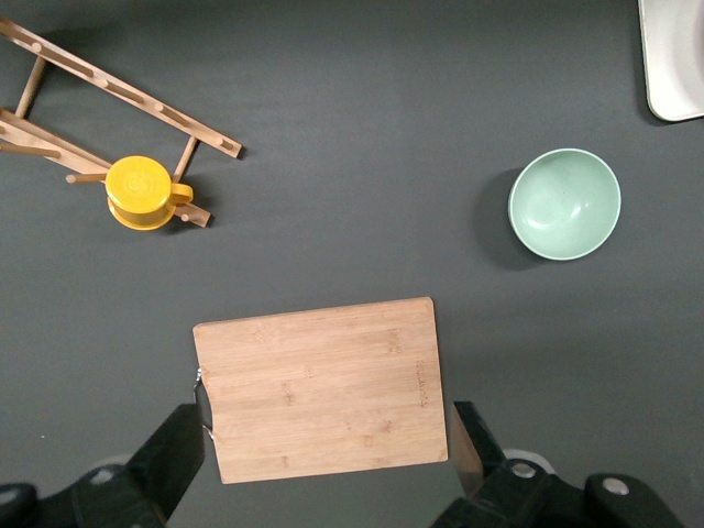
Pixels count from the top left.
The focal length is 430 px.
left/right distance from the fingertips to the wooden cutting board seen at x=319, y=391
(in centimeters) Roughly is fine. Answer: left by 4 centimetres
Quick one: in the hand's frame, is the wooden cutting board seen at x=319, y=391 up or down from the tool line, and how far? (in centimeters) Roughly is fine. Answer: down by 15 centimetres
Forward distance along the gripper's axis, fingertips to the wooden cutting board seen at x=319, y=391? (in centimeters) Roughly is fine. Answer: roughly 42 centimetres
